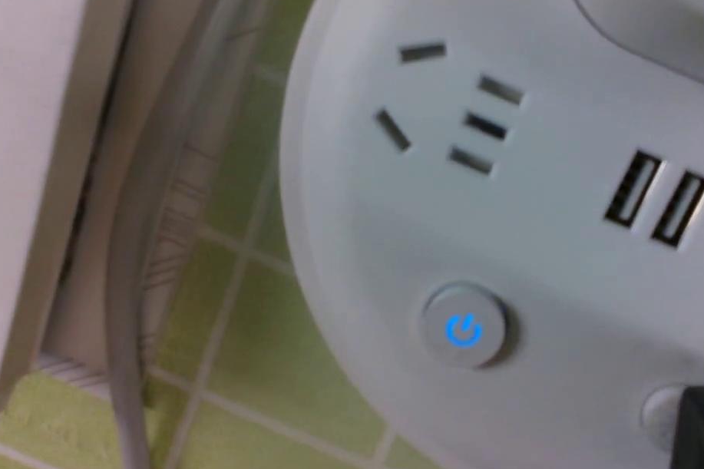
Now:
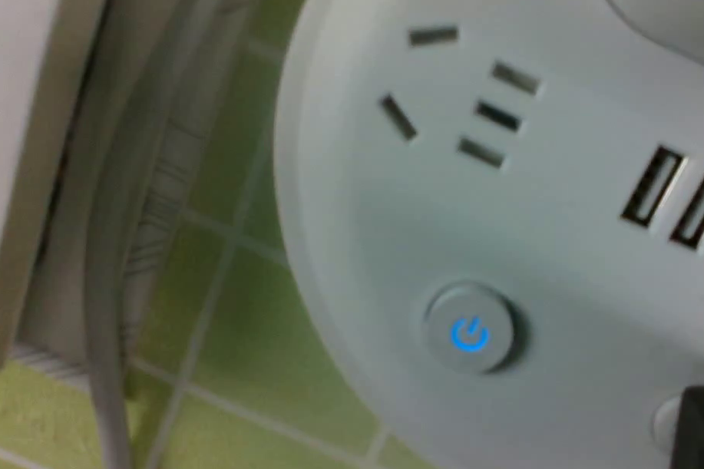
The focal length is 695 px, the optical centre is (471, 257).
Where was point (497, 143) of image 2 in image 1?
[486, 151]
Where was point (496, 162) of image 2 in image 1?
[485, 169]
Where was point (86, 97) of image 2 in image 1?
[106, 120]
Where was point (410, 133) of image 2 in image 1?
[404, 144]
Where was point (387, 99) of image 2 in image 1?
[382, 113]
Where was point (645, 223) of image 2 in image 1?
[627, 224]
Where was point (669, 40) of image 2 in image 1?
[642, 50]
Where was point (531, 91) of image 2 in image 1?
[516, 102]
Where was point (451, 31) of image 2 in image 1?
[439, 47]
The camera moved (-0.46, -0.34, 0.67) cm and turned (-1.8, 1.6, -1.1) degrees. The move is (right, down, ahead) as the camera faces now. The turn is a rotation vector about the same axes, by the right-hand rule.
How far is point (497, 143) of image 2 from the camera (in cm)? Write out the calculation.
Same point in image 1: (486, 151)
Lens distortion: small
Without the rotation = (486, 151) rotated by (1.8, -1.6, 1.1) degrees = (469, 129)
Disparity in x = 469 - 497 = -28 px
Pixels from centre = 469 - 471 = -2 px
Depth = (focal length * move right - pixels from centre * move ahead) / disparity = (695 * (-0.46) - (-2) * 0.67) / (-28) = (-319.7 - (-1.34)) / (-28) = -318.36 / (-28) = 11.4 cm
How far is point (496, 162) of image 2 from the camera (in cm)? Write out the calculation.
Same point in image 1: (485, 169)
Lens distortion: small
Without the rotation = (485, 169) rotated by (1.8, -1.6, 1.1) degrees = (468, 147)
Disparity in x = 468 - 496 = -28 px
Pixels from centre = 468 - 471 = -3 px
Depth = (focal length * move right - pixels from centre * move ahead) / disparity = (695 * (-0.46) - (-3) * 0.67) / (-28) = (-319.7 - (-2.01)) / (-28) = -317.69 / (-28) = 11.3 cm
